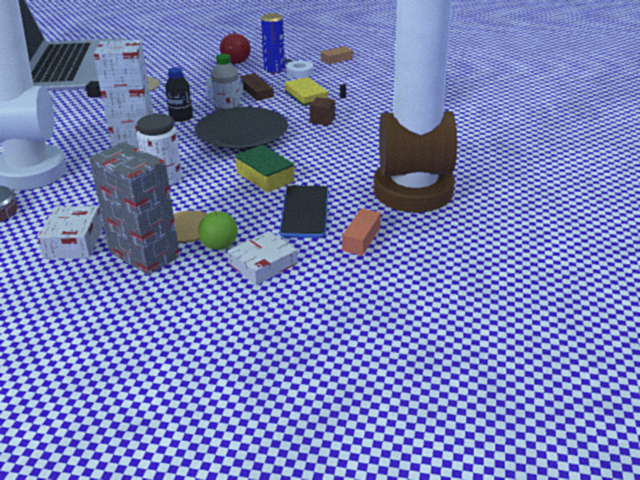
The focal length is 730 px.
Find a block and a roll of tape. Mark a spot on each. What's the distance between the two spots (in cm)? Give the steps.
Block: pixel (361, 231), depth: about 116.4 cm
Roll of tape: pixel (299, 69), depth: about 176.2 cm
Gap across the image: about 41.3 cm
Depth gap = 176.2 - 116.4 = 59.8 cm
Distance = sqrt(gap across the image^2 + depth gap^2) = sqrt(41.3^2 + 59.8^2) = 72.7 cm
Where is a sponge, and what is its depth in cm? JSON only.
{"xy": [305, 90], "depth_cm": 164.4}
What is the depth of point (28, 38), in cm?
185.5
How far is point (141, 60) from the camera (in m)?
1.361
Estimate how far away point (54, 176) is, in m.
1.359
